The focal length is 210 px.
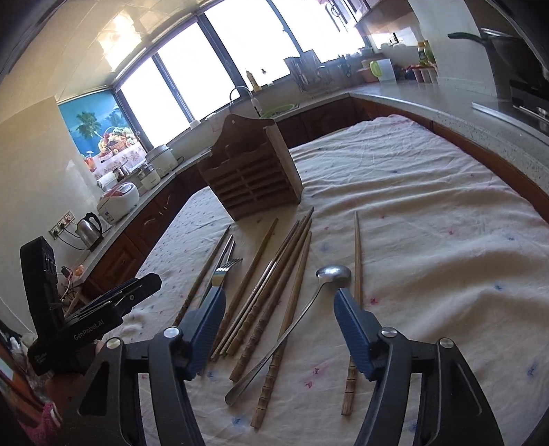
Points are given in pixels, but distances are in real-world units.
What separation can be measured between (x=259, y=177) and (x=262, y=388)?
29.5cm

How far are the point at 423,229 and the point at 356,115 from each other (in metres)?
1.250

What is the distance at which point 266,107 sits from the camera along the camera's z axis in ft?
5.464

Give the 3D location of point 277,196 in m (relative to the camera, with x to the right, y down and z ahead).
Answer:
(0.005, -0.045, 0.361)

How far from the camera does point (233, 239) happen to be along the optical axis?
36.2 centimetres

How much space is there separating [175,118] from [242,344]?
2449 millimetres

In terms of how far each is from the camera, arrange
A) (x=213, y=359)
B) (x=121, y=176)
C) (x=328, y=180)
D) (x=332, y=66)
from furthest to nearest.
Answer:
(x=121, y=176)
(x=332, y=66)
(x=328, y=180)
(x=213, y=359)

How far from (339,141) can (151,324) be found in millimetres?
582

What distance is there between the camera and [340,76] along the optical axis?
1322 mm

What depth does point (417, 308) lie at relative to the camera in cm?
13.4

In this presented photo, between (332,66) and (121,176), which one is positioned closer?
(332,66)

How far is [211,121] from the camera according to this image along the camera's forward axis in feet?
5.922

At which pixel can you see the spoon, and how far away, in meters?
(333, 273), 0.200 meters

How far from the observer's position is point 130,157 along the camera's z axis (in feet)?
6.128

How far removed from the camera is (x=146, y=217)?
3.969ft

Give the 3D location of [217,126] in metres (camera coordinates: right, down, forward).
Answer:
(-0.533, -0.917, 1.821)

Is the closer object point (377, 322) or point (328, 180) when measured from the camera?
point (377, 322)

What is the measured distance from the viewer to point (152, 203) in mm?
1292
